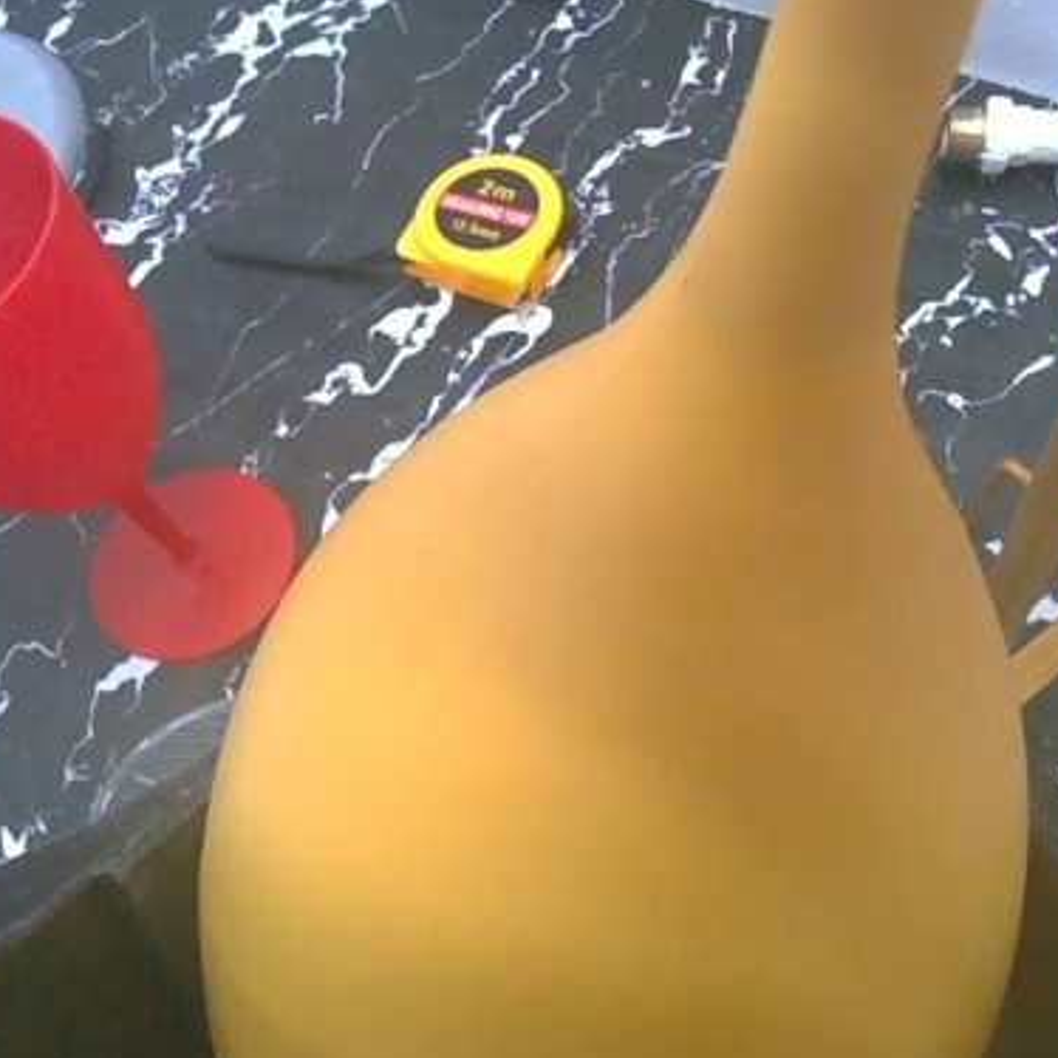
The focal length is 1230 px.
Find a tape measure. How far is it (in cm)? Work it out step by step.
Pixel: (490, 222)
Opposite edges: (461, 291), (513, 156)
Apparent span = sqrt((513 - 461)^2 + (291 - 156)^2) = 145 px
Actual span ≈ 5.7 cm
Distance = focal length * actual span / apparent span = 1230 * 5.7 / 145 = 48.4 cm
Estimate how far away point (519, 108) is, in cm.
50.7
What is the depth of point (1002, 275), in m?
0.447
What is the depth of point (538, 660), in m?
0.077
